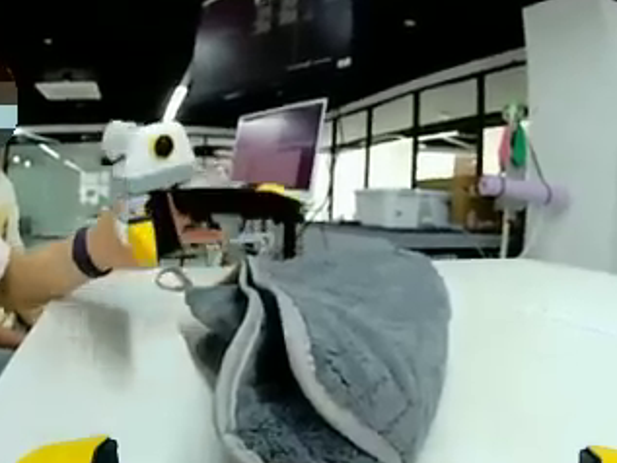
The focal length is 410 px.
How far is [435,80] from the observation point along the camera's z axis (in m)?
4.420

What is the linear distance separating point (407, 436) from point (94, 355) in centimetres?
26.3

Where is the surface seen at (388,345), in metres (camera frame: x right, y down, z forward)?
(0.031, 0.045, 0.155)

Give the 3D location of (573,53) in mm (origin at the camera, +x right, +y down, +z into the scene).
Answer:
(1799, -1293, 2248)

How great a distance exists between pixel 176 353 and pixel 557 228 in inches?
107.63

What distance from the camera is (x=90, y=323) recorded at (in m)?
0.373

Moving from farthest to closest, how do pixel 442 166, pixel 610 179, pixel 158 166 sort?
pixel 442 166, pixel 610 179, pixel 158 166

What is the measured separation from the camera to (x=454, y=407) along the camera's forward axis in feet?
0.749

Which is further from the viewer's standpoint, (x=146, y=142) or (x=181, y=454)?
(x=146, y=142)

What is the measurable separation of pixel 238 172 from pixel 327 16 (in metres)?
0.498

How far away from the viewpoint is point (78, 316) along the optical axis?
1.305 ft

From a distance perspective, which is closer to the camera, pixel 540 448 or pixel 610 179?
pixel 540 448

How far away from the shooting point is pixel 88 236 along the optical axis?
420 millimetres

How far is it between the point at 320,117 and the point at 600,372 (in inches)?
31.59

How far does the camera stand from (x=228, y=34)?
107.2 centimetres

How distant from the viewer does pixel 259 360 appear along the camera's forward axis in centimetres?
14.5

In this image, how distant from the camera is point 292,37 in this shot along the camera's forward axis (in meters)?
0.903

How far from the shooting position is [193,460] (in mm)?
169

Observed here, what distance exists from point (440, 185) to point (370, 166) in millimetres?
2519

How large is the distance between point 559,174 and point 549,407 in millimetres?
2703

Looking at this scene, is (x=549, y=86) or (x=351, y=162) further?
(x=351, y=162)

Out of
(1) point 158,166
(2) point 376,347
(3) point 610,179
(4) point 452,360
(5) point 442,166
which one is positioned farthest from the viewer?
(5) point 442,166

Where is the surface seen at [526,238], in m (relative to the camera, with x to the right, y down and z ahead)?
(1.515, 0.028, 2.595)
